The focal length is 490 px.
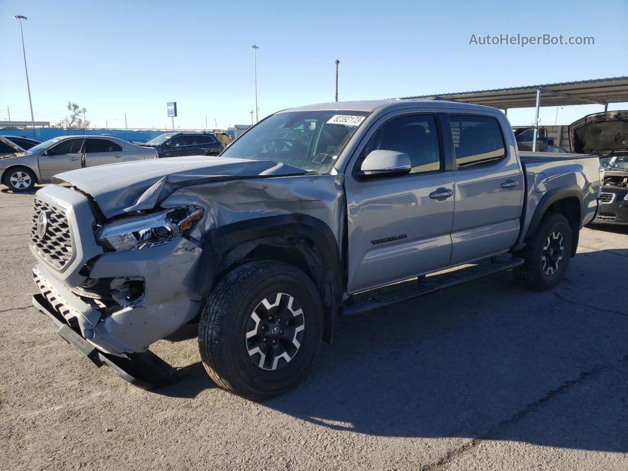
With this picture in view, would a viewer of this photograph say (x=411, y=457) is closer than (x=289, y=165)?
Yes

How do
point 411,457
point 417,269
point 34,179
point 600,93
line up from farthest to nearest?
point 600,93 > point 34,179 > point 417,269 > point 411,457

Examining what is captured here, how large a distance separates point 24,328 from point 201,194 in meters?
2.48

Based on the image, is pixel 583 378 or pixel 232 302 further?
pixel 583 378

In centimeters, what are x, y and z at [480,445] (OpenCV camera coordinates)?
(94, 118, 276)

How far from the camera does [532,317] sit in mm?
4730

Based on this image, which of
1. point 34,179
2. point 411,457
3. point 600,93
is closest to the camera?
point 411,457

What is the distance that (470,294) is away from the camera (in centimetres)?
541

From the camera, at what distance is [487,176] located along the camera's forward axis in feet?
14.9

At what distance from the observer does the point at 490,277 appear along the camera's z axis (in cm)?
612

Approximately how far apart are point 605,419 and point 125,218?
124 inches

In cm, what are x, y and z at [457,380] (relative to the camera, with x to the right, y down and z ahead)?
(103, 103, 348)

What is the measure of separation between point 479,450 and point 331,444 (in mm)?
816

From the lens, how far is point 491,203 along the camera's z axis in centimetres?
459

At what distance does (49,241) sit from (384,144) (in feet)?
8.21

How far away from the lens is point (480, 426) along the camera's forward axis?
9.63ft

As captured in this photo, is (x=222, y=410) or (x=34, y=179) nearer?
(x=222, y=410)

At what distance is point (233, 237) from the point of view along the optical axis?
9.75 feet

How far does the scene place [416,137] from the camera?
4.12 m

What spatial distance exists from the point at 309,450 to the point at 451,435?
2.75 ft

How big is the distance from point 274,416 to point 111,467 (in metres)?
0.95

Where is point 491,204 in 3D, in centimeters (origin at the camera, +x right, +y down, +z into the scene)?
(167, -29, 460)

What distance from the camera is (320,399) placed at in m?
3.22
